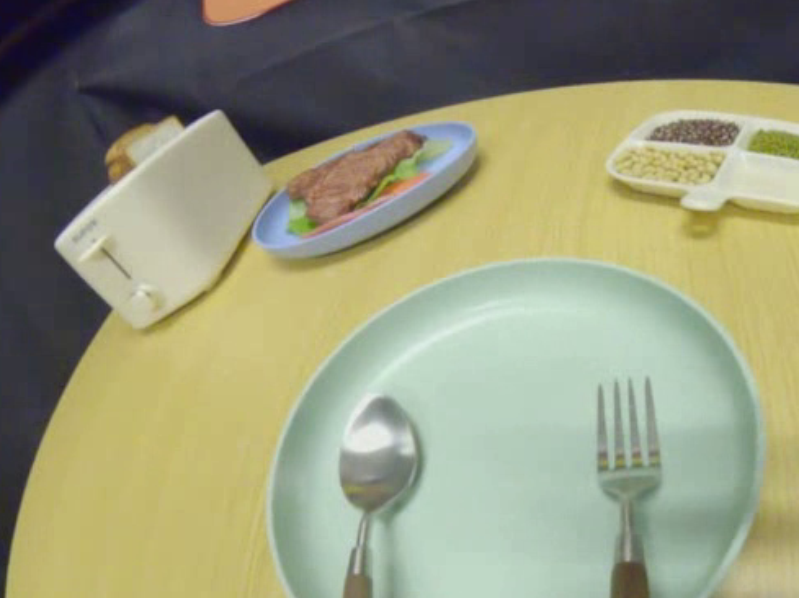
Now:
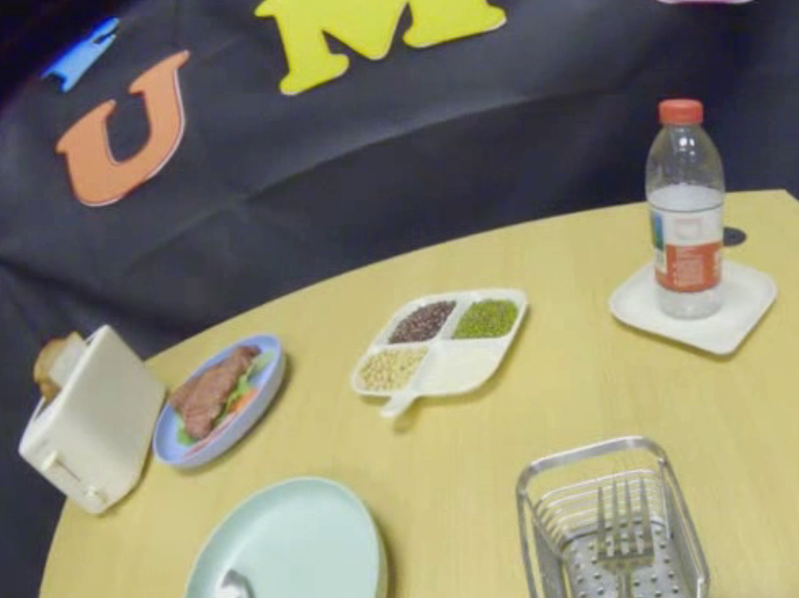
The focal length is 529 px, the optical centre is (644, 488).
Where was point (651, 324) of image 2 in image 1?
out of view
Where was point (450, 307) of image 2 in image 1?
[730, 127]
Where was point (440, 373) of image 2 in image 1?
[750, 182]
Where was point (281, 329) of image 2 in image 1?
[464, 123]
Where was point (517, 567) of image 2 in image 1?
out of view
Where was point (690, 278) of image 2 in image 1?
out of view
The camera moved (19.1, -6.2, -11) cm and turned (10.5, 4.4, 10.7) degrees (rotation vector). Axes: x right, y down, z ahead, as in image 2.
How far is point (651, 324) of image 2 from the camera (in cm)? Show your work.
In image 1: out of view, so can't triangulate
Depth ≈ 44.7 cm
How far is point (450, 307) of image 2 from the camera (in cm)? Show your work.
In image 1: (730, 127)
Lens distortion: too large to triangulate
Depth ≈ 49.8 cm
